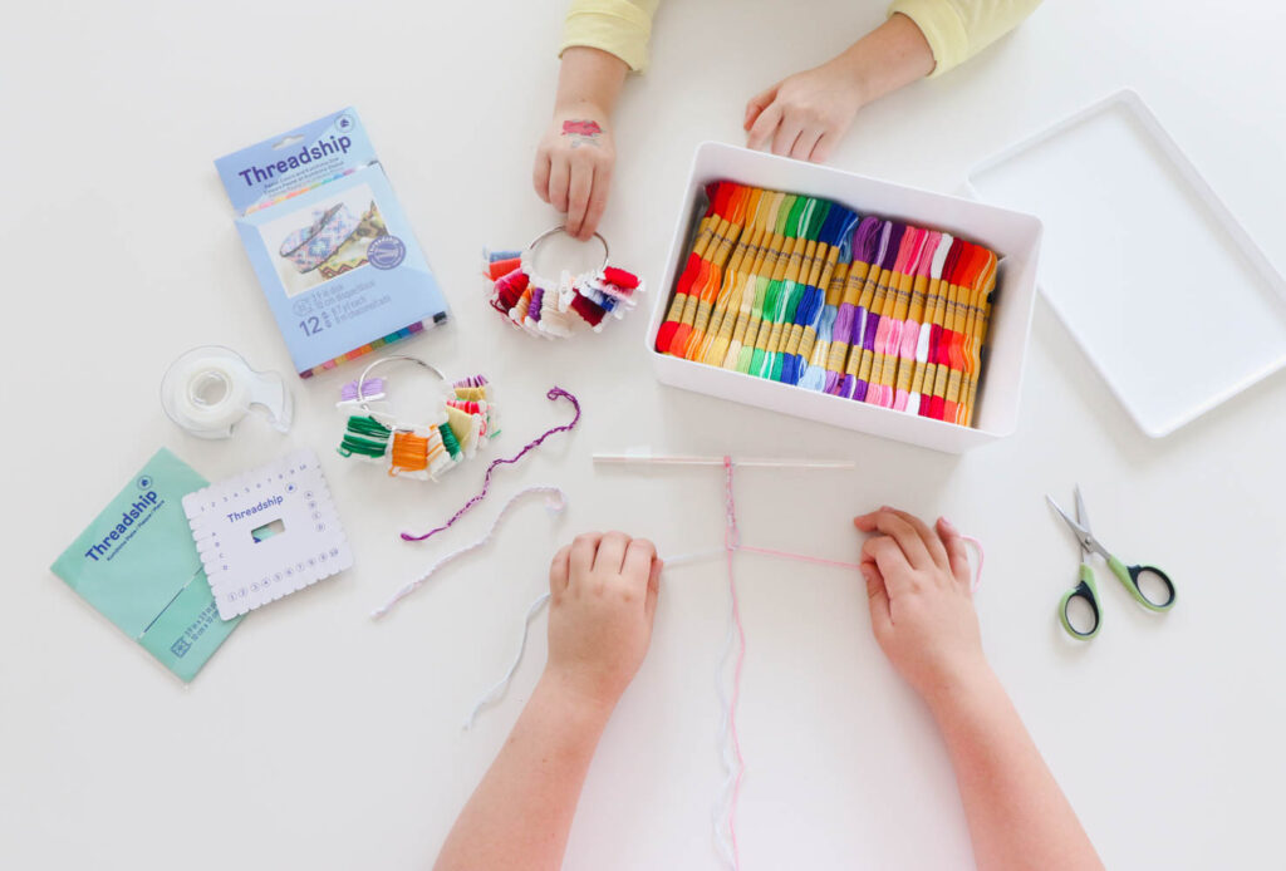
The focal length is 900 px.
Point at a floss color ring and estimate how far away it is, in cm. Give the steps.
Location: (559, 293)
Endpoints: (486, 277), (636, 300)
Span in the image = sqrt((636 - 486)^2 + (300 - 277)^2) = 152 px
Physical span: about 11.2 cm
Distance from the camera = focal length * physical span / span in the image = 900 * 11.2 / 152 = 66.3 cm
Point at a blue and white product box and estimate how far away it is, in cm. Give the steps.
Location: (330, 242)
Endpoints: (281, 134), (377, 345)
Span in the image = sqrt((377 - 281)^2 + (345 - 134)^2) = 232 px
Physical span: about 18.1 cm
Distance from the camera = focal length * physical span / span in the image = 900 * 18.1 / 232 = 70.2 cm
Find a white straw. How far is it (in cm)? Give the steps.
Location: (712, 461)
Endpoints: (594, 456), (854, 464)
Span in the image = sqrt((854 - 594)^2 + (464 - 456)^2) = 260 px
Physical span: about 19.3 cm
Distance from the camera = focal length * physical span / span in the image = 900 * 19.3 / 260 = 66.8 cm
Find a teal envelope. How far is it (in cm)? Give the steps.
Location: (150, 569)
Endpoints: (126, 485), (180, 677)
Span in the image = sqrt((180 - 126)^2 + (677 - 485)^2) = 199 px
Physical span: about 14.9 cm
Distance from the camera = focal length * physical span / span in the image = 900 * 14.9 / 199 = 67.4 cm
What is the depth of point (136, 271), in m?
0.728
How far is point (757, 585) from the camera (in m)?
0.647
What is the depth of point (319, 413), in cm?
69.5
